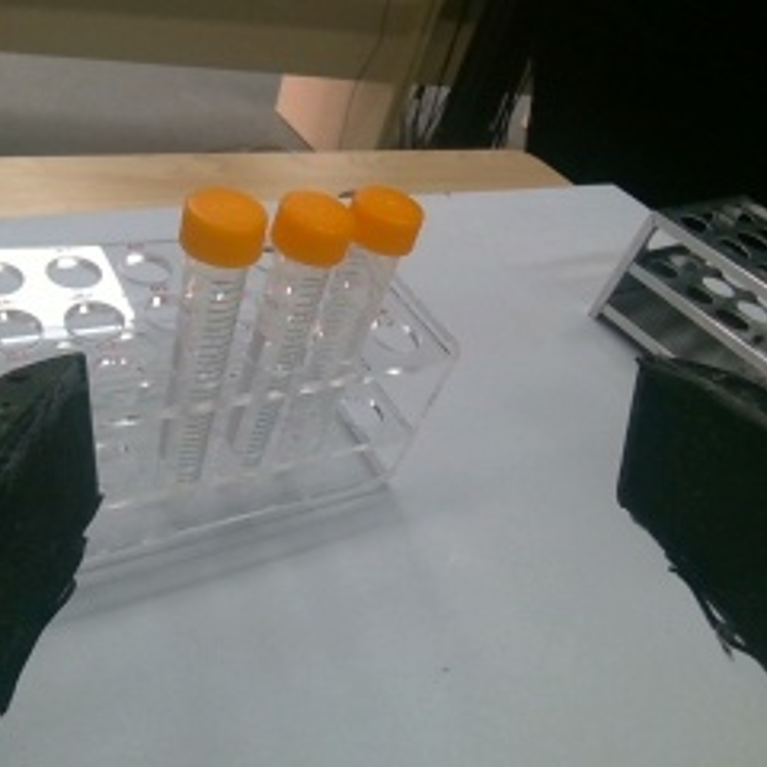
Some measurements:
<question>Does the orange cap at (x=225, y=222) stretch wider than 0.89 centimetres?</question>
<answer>yes</answer>
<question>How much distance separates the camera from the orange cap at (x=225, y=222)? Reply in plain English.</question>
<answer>The orange cap at (x=225, y=222) has a depth from the camera of 16 centimetres.</answer>
